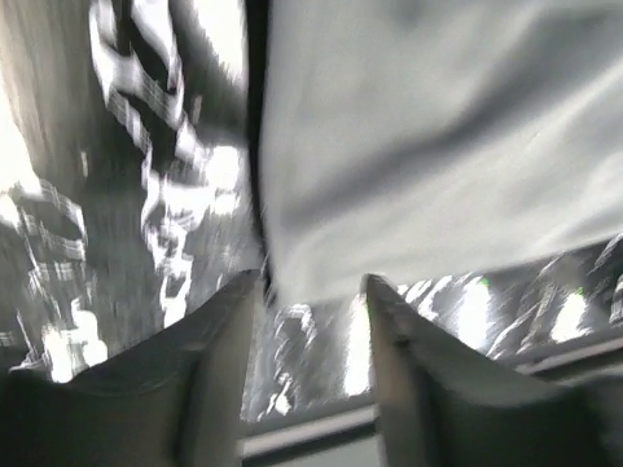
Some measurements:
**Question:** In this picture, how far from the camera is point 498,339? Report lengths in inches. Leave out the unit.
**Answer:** 11.9

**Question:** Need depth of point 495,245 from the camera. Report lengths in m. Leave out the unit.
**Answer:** 0.257

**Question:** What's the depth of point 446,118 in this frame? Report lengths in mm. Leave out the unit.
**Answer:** 205

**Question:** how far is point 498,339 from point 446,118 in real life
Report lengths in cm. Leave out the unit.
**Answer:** 15.8

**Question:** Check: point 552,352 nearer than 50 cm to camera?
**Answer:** yes

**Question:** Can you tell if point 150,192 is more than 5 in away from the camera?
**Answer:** yes

